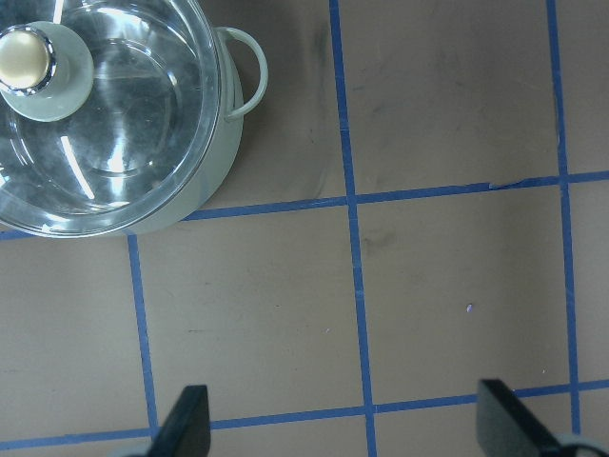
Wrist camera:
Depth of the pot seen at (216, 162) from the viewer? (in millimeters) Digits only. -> 386
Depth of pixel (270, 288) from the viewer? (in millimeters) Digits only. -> 486
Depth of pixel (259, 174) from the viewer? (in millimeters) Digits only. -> 477
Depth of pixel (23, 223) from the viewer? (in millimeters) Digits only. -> 348
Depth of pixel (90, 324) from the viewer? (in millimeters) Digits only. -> 486
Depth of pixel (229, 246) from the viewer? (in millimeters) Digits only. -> 482
